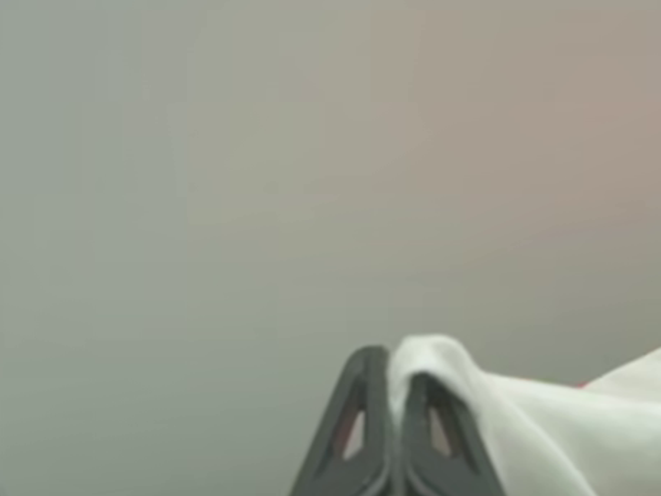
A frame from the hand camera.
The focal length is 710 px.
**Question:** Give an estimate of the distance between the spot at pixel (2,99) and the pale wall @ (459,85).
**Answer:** 29.9cm

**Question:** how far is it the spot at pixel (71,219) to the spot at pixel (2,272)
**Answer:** 7.0cm

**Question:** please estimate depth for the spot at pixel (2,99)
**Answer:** 47.7cm

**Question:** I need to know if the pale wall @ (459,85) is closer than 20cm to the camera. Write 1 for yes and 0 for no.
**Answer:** 0

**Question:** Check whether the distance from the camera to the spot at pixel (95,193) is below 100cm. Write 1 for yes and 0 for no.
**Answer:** 1

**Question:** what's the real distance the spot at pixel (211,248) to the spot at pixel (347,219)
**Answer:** 10.1cm

